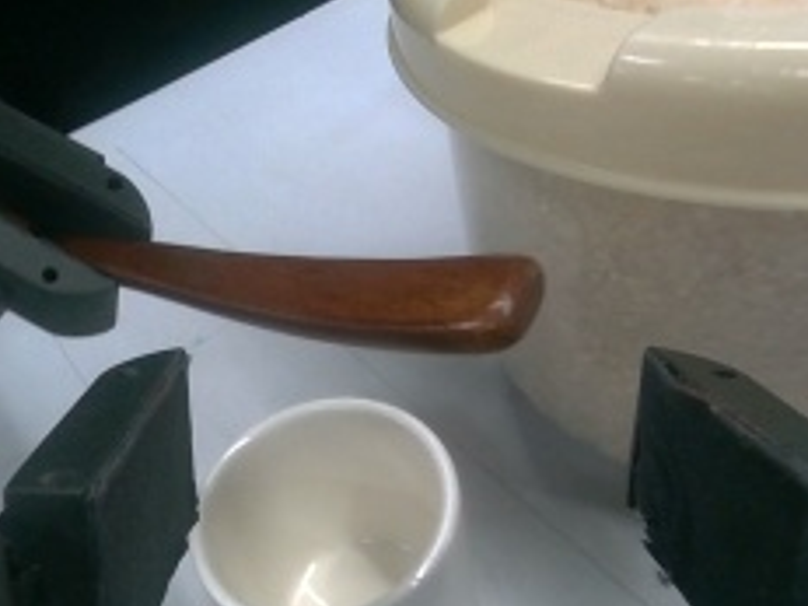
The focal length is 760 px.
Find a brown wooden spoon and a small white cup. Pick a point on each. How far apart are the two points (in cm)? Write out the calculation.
Brown wooden spoon: pixel (456, 303), depth ~ 10.5 cm
Small white cup: pixel (327, 544), depth ~ 22.9 cm
Offset across the image ~ 6.7 cm
Depth offset = 22.9 - 10.5 = 12.4 cm
Distance = sqrt(offset across the image**2 + depth offset**2) = sqrt(6.7**2 + 12.4**2) = 14.1 cm
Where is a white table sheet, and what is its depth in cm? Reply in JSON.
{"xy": [281, 152], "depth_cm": 42.2}
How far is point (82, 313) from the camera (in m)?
0.143
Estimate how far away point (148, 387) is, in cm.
8.9
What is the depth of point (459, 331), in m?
0.104
